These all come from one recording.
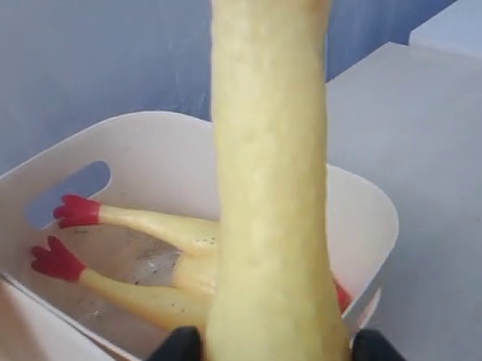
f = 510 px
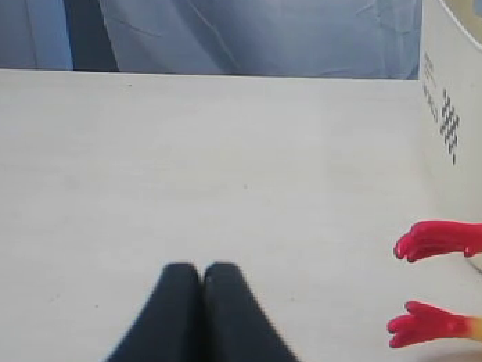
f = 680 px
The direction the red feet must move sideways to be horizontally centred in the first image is right.
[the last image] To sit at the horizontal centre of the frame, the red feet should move left.
